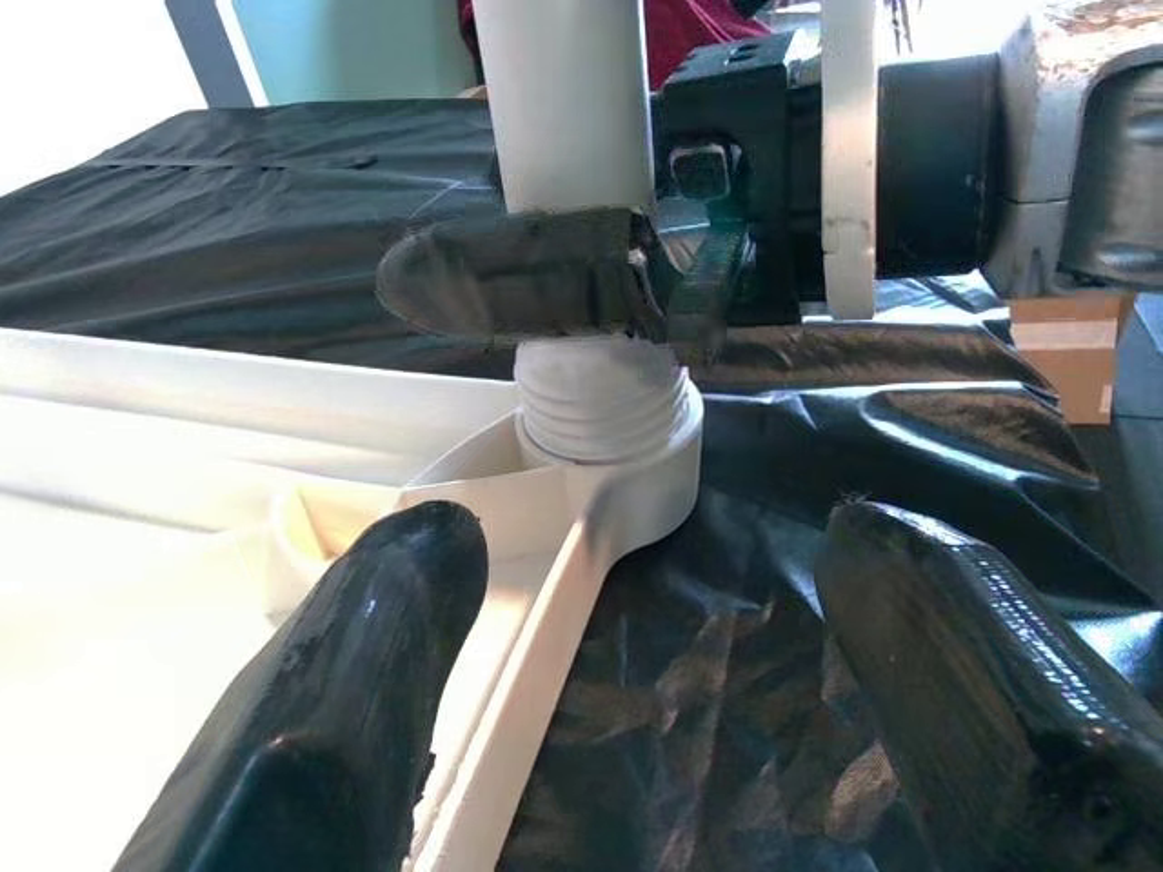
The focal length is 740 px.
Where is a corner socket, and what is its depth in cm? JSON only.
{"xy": [609, 456], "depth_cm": 18.2}
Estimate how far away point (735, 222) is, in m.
0.146
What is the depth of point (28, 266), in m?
0.398
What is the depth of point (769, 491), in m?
0.212
